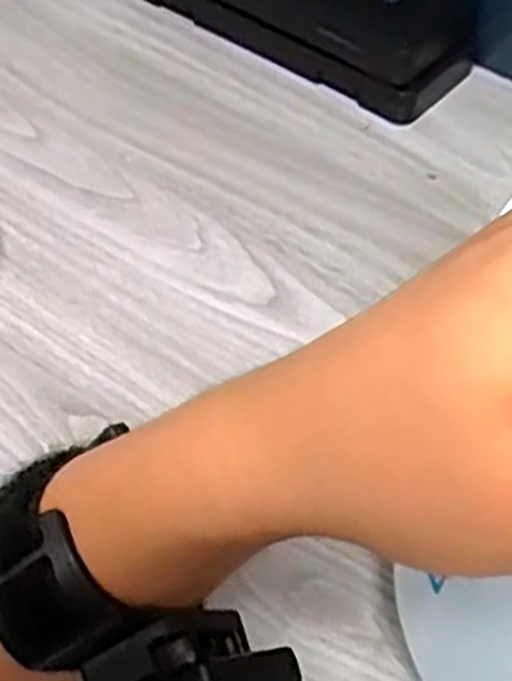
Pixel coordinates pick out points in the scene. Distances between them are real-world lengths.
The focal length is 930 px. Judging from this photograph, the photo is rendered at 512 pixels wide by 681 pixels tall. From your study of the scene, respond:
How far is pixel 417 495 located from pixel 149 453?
6.9 cm

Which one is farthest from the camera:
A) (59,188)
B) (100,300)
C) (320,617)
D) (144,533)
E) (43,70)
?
(43,70)

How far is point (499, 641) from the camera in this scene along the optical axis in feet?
0.886

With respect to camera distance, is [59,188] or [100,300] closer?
[100,300]

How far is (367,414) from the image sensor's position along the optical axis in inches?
7.11

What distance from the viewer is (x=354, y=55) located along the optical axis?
1.943ft

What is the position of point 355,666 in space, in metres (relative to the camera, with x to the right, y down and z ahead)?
(0.040, 0.132, 0.367)

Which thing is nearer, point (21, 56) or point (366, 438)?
point (366, 438)

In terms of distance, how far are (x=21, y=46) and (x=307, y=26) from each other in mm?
187

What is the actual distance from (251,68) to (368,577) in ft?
1.207

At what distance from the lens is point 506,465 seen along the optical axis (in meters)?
0.167

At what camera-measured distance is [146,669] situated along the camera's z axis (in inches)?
9.09

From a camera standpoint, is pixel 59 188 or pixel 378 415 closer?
pixel 378 415

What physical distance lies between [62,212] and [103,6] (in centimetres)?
20.8

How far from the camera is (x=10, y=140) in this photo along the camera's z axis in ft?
1.892

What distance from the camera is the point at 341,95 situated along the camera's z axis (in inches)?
23.98

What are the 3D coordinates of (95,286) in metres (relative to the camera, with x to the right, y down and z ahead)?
(-0.085, -0.028, 0.498)

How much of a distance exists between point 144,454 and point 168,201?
13.43 inches

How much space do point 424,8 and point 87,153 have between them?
21.3 cm

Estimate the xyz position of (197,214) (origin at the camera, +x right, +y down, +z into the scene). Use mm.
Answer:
(-33, -71, 535)

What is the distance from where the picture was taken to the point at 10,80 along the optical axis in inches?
23.80

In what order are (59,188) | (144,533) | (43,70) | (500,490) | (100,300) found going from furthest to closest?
(43,70), (59,188), (100,300), (144,533), (500,490)

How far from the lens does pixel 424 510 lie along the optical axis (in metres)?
0.173
